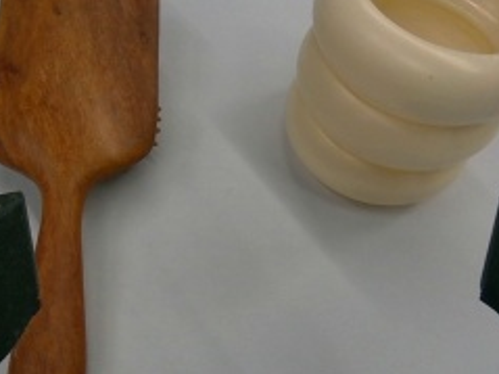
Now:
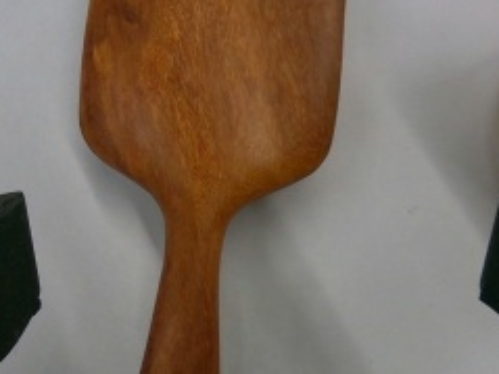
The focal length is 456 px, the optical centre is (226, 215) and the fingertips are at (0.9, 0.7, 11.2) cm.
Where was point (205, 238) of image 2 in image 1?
[68, 201]
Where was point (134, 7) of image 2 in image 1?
[17, 65]
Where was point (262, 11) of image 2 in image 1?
[98, 61]
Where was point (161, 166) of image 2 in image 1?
[35, 156]
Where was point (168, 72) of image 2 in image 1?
[38, 99]
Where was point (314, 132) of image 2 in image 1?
[139, 130]
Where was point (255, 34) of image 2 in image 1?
[95, 74]
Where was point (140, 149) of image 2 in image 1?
[21, 148]
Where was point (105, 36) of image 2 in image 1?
out of view
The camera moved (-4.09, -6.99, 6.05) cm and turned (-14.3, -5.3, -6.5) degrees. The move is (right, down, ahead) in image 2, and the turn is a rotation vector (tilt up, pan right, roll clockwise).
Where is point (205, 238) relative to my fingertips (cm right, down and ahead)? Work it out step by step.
Match in image 1: (68, 201)
Lens distortion: small
Without the rotation = (68, 201) rotated by (14.3, 5.3, 6.5) degrees = (117, 70)
Parallax in y = 70 - 238 = -168 px
Pixels from centre = 70 - 215 = -145 px
Depth = (focal length × move down - pixels from centre × move ahead) / parallax = (456 × (-6.99) - (-145) × 6.05) / (-168) = (-3187.44 - (-877.25)) / (-168) = -2310.19 / (-168) = 13.8 cm
Right of the camera = (x - centre x) × depth / focal length = (205 - 226) × 13.8 / 456 = -0.6 cm
Down from the camera = (y - centre y) × depth / focal length = (238 - 215) × 13.8 / 456 = 0.7 cm
Offset = (right, down, depth) - fingertips = (-0.6, 0.7, 13.8) - (0.9, 0.7, 11.2) = (-1.5, 0.0, 2.6) cm
Between the fingers? no
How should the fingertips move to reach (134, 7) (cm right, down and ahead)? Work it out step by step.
Match in image 1: (17, 65)
Lens distortion: small
Without the rotation = (17, 65) rotated by (14.3, 5.3, 6.5) degrees = (69, -90)
Parallax in y = -90 - 7 = -97 px
Pixels from centre = -90 - 215 = -305 px
Depth = (focal length × move down - pixels from centre × move ahead) / parallax = (456 × (-6.99) - (-305) × 6.05) / (-97) = (-3187.44 - (-1845.25)) / (-97) = -1342.19 / (-97) = 13.8 cm
Right of the camera = (x - centre x) × depth / focal length = (134 - 226) × 13.8 / 456 = -2.8 cm
Down from the camera = (y - centre y) × depth / focal length = (7 - 215) × 13.8 / 456 = -6.3 cm
Offset = (right, down, depth) - fingertips = (-2.8, -6.3, 13.8) - (0.9, 0.7, 11.2) = (-3.7, -7.0, 2.6) cm
Between the fingers? no
